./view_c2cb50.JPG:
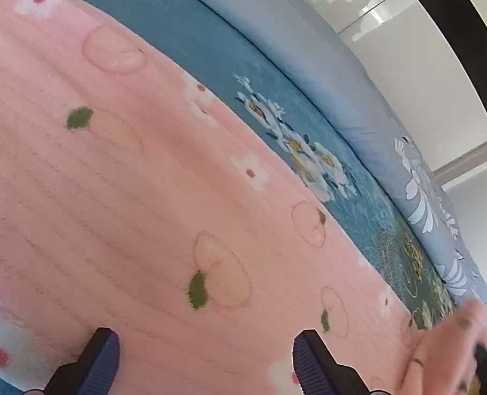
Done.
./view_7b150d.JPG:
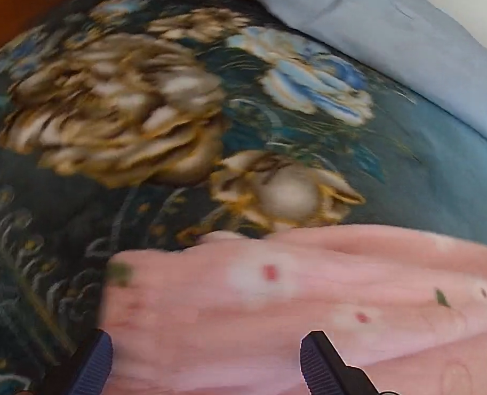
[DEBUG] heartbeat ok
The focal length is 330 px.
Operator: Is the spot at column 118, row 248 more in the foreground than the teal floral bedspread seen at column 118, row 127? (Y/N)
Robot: Y
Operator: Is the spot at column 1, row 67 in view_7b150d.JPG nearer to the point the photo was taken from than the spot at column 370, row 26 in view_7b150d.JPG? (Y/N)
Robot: Y
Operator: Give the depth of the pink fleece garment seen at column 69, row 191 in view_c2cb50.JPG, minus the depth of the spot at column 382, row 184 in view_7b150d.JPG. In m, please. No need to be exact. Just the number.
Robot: -0.18
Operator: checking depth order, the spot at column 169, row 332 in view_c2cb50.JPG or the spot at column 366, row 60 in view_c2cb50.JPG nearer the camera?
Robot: spot at column 169, row 332 in view_c2cb50.JPG
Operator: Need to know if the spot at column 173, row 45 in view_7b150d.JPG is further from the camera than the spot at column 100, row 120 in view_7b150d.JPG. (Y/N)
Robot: Y
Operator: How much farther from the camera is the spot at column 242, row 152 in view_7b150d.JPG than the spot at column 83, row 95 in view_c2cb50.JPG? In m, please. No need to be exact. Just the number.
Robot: 0.12
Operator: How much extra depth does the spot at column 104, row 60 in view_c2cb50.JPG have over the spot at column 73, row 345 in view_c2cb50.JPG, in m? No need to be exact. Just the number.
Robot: 0.07
